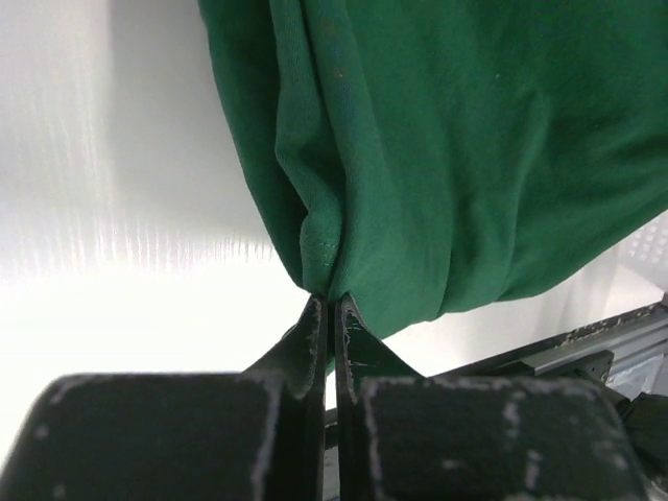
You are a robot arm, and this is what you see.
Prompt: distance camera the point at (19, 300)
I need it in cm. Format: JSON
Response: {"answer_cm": 18.2}

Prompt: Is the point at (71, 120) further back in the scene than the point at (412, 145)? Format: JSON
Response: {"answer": false}

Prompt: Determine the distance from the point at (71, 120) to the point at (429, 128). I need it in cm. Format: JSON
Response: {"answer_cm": 17.1}

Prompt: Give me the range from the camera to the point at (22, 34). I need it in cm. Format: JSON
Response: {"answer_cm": 15.6}

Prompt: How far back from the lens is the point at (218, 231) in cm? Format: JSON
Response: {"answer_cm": 21.9}

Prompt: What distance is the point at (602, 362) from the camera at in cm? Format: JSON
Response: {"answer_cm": 50.6}

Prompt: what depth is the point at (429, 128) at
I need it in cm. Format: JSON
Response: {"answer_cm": 22.3}

